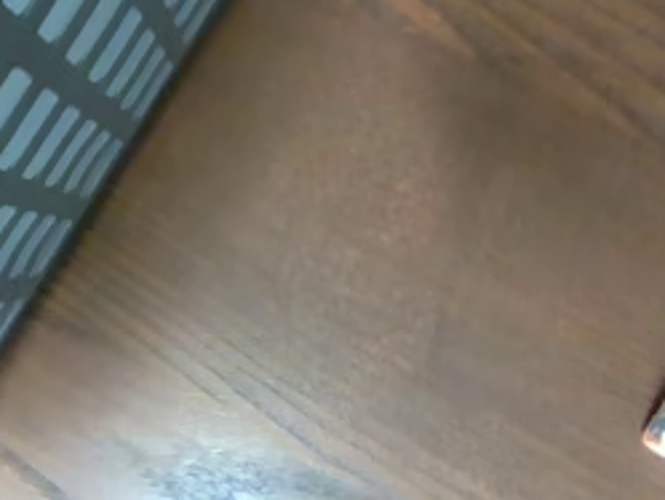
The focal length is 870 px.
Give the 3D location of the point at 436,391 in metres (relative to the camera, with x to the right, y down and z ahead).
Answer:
(0.042, 0.058, 0.366)

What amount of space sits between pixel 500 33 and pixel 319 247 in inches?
4.76

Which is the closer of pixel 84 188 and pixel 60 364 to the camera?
pixel 84 188

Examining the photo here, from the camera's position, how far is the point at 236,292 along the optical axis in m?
0.375

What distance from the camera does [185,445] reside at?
372 millimetres

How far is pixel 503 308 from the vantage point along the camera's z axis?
36.7 centimetres

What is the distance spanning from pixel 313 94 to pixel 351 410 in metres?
0.136

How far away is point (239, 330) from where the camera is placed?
0.374 m

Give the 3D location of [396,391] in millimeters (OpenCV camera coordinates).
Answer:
(26, 59, 367)

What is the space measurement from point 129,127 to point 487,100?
15.1 cm

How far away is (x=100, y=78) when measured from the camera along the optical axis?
0.925 ft

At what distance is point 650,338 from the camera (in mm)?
362

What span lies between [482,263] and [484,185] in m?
0.033

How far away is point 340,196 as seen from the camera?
37.6cm

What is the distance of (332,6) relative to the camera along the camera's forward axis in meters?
0.383

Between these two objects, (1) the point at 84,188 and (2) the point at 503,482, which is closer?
(1) the point at 84,188

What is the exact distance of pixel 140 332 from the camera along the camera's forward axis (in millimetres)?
377

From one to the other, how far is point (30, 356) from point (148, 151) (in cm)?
10.5

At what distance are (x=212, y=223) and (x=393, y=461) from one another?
12.7 centimetres

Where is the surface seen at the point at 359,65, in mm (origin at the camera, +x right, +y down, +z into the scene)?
(11, -81, 380)
